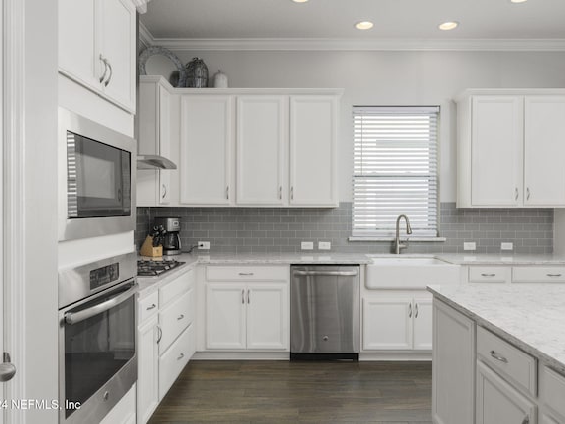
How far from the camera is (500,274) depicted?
3.49 meters

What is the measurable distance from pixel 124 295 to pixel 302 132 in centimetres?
240

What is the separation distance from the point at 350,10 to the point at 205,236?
2.47m

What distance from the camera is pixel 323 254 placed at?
13.1 ft

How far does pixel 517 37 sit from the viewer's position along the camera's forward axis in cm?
395

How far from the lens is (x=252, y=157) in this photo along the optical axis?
149 inches

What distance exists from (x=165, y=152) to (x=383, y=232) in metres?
2.28

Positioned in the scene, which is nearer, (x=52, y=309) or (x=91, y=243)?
(x=52, y=309)

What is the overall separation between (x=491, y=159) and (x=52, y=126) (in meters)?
3.65

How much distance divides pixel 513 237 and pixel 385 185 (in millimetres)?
1392

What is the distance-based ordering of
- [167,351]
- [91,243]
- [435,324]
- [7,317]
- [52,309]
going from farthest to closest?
1. [167,351]
2. [435,324]
3. [91,243]
4. [52,309]
5. [7,317]

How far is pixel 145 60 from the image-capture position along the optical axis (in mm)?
3671

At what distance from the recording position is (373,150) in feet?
13.8

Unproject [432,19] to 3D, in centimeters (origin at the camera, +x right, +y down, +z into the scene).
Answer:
(132, -169, 357)

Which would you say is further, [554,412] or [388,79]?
[388,79]

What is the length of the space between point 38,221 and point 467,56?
4.19 m

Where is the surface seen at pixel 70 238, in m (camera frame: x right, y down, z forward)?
(-0.73, 0.09, 1.42)

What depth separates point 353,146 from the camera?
4184 mm

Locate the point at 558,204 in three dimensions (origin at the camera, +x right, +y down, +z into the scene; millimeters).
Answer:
(2570, -74, 3766)

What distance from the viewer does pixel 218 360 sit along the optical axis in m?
3.61

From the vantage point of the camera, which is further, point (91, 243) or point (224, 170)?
point (224, 170)

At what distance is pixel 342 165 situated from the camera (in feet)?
13.6

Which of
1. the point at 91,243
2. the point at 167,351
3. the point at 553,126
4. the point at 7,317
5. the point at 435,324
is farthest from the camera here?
the point at 553,126
